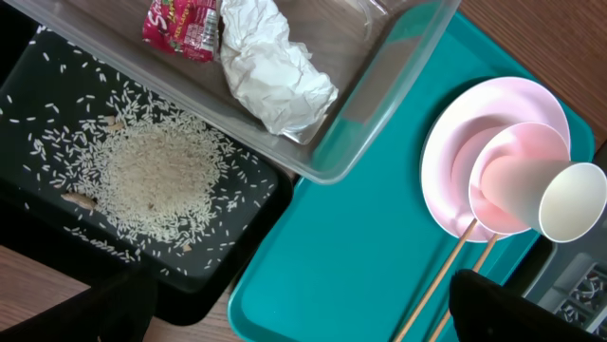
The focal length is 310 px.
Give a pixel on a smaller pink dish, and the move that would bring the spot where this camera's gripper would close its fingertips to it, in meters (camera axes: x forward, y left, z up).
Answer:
[530, 142], offset (0.236, -0.247, 0.066)

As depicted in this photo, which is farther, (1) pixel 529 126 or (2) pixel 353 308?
(2) pixel 353 308

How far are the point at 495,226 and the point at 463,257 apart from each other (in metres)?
0.072

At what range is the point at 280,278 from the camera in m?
0.348

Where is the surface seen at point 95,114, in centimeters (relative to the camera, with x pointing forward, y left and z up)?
(27.5, 18.9, 5.2)

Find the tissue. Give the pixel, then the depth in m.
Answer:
[270,66], 0.247 m

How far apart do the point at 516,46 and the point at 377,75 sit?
0.187 meters

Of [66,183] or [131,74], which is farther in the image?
[66,183]

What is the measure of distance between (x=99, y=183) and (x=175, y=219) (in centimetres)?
7.8

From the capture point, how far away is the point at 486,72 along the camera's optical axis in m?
0.332

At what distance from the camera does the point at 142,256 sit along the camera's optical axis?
0.315 m

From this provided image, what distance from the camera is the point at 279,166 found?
0.315 metres

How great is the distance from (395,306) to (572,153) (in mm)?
285

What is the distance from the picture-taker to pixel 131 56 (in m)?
0.199

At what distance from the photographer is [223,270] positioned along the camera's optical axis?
32.6 cm

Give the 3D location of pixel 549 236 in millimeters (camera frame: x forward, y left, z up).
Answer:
(283, -227, -59)

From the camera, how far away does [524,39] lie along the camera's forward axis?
33.3 cm

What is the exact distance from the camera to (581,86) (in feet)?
1.179

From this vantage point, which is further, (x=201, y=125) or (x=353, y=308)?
(x=353, y=308)
